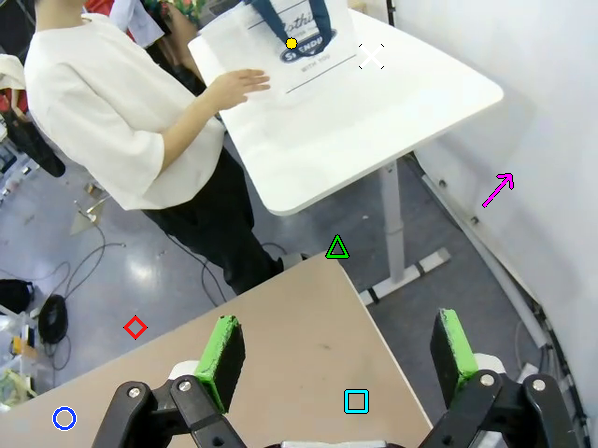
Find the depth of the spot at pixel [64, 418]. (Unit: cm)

44.7 cm

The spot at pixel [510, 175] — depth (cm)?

89.9 cm

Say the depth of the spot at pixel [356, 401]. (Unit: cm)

37.7 cm

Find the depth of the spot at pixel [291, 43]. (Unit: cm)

60.8 cm

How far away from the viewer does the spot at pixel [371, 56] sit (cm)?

72.4 cm

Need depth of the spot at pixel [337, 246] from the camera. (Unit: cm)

147.7 cm

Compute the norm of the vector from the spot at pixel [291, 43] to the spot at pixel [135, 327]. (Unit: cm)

151.0 cm

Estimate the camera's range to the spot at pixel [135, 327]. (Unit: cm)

152.8 cm

